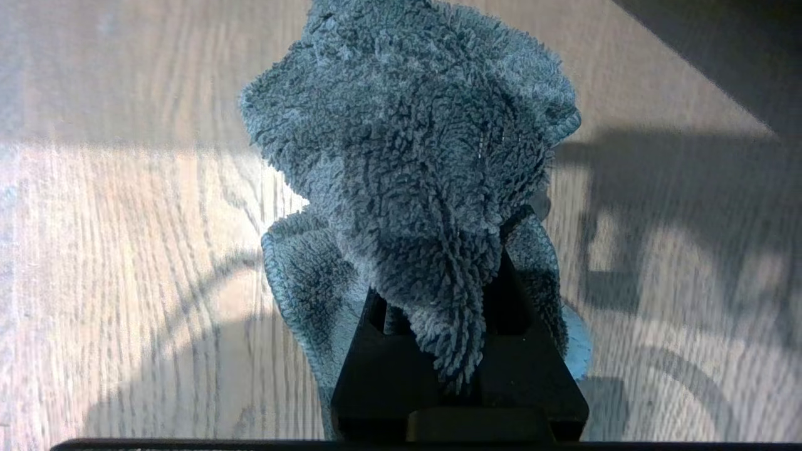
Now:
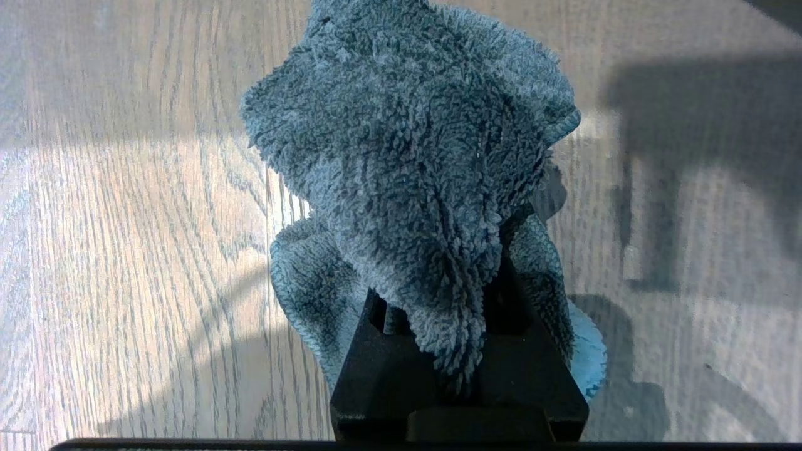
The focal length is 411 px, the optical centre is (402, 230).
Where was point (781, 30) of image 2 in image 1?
[737, 113]
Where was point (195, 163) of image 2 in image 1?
[192, 176]
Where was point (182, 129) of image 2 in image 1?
[181, 143]
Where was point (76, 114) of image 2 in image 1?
[73, 117]
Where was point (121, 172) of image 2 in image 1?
[116, 178]
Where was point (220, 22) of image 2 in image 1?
[226, 42]
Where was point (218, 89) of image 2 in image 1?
[219, 108]
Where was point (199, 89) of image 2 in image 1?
[200, 105]
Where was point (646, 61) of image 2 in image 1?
[622, 125]
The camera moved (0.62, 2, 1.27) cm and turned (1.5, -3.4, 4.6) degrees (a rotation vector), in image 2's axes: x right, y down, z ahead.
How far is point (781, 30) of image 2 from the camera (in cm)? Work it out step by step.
In image 1: (737, 113)
Lens distortion: small
Without the rotation = (737, 113) rotated by (-1.5, 3.4, -4.6) degrees = (766, 90)
Parallax in y = 90 - 30 = 60 px
Pixels from centre = 90 - 230 = -140 px
Depth = (focal length * move down - pixels from centre * move ahead) / parallax = (411 * 2 - (-140) * 1.27) / 60 = (822 - (-177.8)) / 60 = 999.8 / 60 = 16.7 cm
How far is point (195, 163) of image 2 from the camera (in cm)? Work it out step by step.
In image 1: (192, 176)
Lens distortion: small
Without the rotation = (192, 176) rotated by (-1.5, 3.4, -4.6) degrees = (219, 204)
Parallax in y = 204 - 163 = 41 px
Pixels from centre = 204 - 230 = -26 px
Depth = (focal length * move down - pixels from centre * move ahead) / parallax = (411 * 2 - (-26) * 1.27) / 41 = (822 - (-33.02)) / 41 = 855.02 / 41 = 20.9 cm
